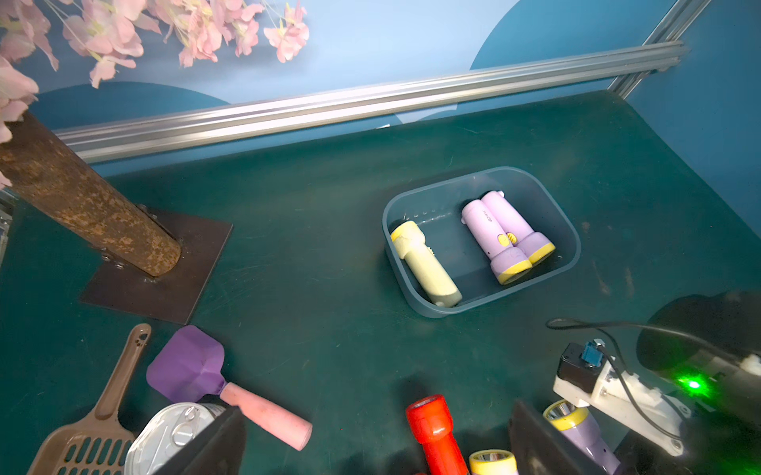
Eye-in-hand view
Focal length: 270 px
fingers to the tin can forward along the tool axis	8.0 centimeters
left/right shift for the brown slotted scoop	left 28.4 centimeters
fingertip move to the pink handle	left 11.4 centimeters / down 17.2 centimeters / forward 10.9 centimeters
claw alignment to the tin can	left 17.9 centimeters / down 15.0 centimeters
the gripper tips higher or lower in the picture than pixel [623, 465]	higher
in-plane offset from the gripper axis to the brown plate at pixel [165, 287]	left 26.9 centimeters / down 10.2 centimeters
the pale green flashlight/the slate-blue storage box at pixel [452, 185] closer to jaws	the pale green flashlight
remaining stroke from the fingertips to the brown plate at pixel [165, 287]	22.3 centimeters
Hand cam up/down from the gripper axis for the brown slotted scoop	down
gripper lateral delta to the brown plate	left 26.9 centimeters
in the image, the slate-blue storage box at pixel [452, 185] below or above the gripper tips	above
